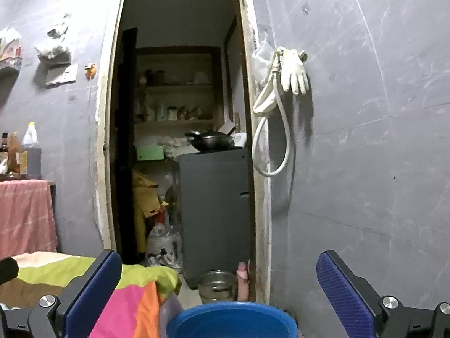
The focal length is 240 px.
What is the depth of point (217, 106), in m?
2.217
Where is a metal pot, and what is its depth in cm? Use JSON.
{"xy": [216, 286], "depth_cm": 119.7}
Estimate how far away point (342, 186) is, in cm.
65.5
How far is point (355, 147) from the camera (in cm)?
58.7
